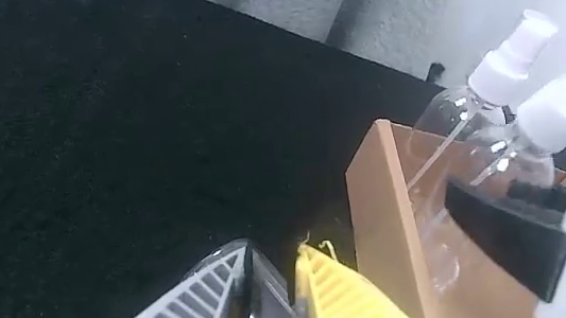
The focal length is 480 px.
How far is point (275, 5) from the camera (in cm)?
48.5
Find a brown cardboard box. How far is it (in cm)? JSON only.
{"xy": [484, 317], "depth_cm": 27.4}
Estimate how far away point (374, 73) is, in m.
0.427
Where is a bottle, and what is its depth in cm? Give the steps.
Pixel: (517, 151)
Opposite edges: (499, 126), (553, 181)
Size in the image = sqrt((553 - 499)**2 + (181 - 126)**2) = 77 px
True size ~ 3.5 cm
Distance = focal length * true size / size in the image = 480 * 3.5 / 77 = 21.8 cm
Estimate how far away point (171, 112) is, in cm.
30.0
